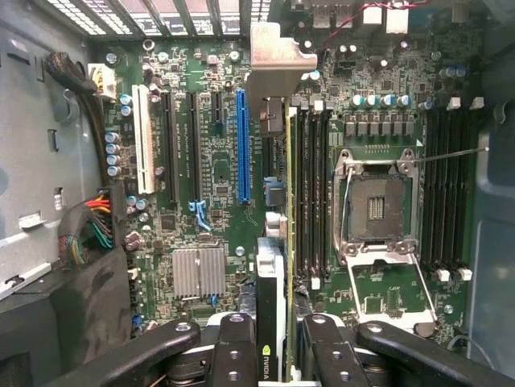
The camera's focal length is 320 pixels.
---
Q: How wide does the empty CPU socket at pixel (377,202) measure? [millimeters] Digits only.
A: 51
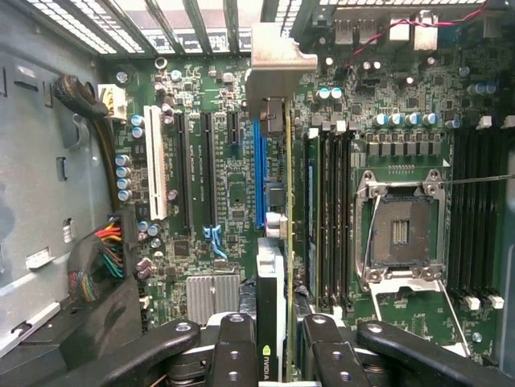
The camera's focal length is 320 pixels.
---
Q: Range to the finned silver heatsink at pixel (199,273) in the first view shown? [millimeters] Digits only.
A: 279
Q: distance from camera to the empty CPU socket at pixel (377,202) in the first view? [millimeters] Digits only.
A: 280
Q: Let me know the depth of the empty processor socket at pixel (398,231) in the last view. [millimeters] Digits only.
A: 264
